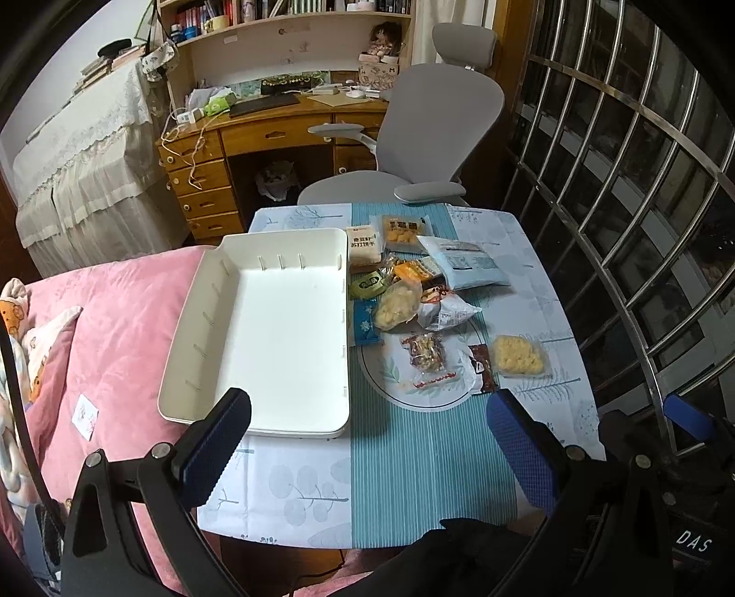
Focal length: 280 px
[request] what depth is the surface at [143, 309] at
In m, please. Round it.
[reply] Close to 0.59 m.
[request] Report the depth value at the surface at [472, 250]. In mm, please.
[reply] That's 490 mm.
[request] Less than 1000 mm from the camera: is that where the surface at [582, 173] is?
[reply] Yes.
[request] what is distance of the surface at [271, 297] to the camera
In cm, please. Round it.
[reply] I'd estimate 47 cm.
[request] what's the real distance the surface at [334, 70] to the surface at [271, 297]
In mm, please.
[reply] Roughly 1451 mm.
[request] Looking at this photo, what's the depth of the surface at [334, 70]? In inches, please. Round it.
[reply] 44 in.
